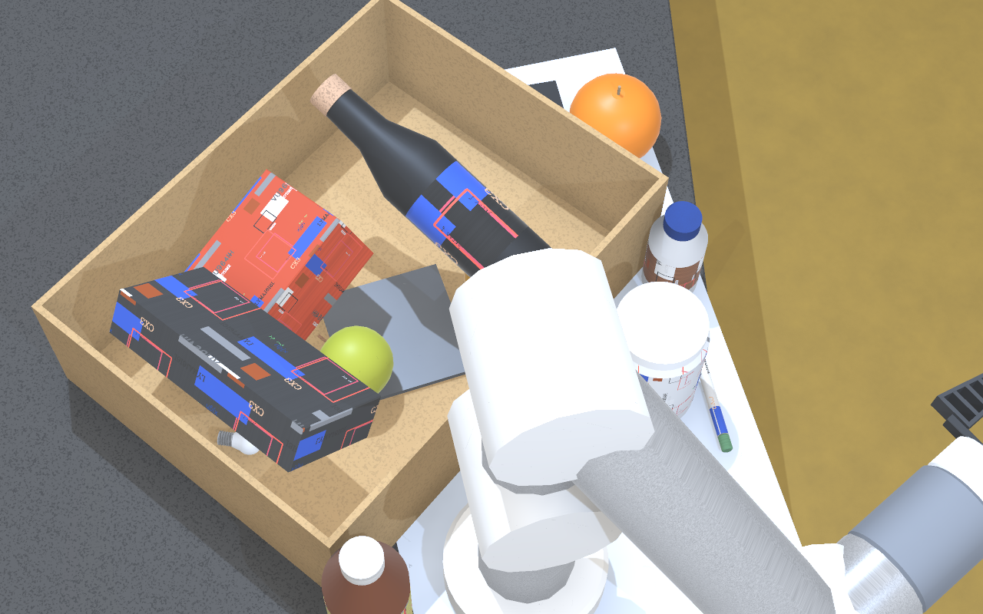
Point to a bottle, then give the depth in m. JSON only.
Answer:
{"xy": [676, 246], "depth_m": 1.233}

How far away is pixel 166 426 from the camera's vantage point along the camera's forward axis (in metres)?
1.13

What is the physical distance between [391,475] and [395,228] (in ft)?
0.99

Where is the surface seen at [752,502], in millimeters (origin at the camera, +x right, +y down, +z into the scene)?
(162, 121, 954)

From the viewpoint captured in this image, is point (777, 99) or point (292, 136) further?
point (777, 99)

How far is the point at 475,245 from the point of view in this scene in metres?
1.17

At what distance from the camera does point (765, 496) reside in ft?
3.98

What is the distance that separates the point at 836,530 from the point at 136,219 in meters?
1.15

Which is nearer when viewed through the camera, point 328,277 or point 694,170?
point 328,277

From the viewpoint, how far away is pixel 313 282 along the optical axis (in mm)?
1192

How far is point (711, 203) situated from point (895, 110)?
1.113 feet

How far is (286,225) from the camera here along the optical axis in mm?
1192

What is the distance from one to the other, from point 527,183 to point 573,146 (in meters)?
0.09

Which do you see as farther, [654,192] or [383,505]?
[654,192]

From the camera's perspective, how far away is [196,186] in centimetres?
123.2

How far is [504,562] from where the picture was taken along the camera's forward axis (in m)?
0.99

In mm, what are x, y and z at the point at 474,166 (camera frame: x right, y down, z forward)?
(-15, -124, 1358)

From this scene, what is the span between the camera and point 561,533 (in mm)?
970
